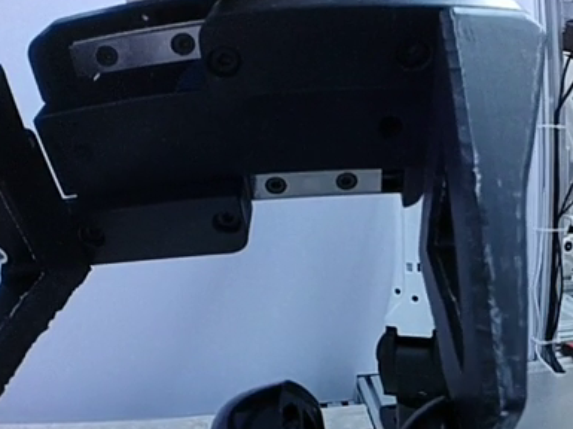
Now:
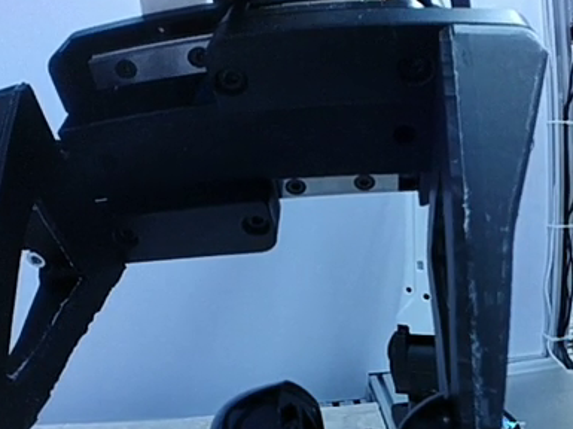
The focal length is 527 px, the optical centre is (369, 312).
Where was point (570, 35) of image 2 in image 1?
[562, 39]
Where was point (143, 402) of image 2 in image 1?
[131, 402]
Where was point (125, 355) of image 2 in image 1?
[114, 354]
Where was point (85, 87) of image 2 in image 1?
moved
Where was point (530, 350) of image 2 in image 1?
hidden
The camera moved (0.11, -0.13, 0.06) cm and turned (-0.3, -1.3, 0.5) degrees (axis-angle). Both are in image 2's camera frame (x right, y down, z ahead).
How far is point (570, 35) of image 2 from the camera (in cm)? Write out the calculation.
In image 1: (562, 39)
Lens distortion: too large to triangulate
Depth by eye: about 64.4 cm
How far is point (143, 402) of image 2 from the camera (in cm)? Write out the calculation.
In image 1: (131, 402)
Lens distortion: too large to triangulate
Depth by eye: about 72.8 cm
